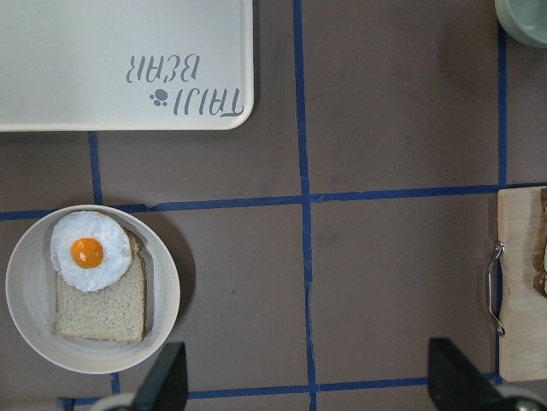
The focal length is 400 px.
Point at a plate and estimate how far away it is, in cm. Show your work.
Location: (31, 273)
Opposite edges: (6, 282), (179, 296)
Apparent size = sqrt((179 - 6)^2 + (296 - 282)^2) = 174 px
Real size: about 19.9 cm
Distance = focal length * real size / apparent size = 400 * 19.9 / 174 = 45.7 cm
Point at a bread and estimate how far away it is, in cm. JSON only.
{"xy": [111, 312], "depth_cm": 46.8}
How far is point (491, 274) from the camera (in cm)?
49.1
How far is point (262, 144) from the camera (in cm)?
47.0
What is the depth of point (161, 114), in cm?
46.1
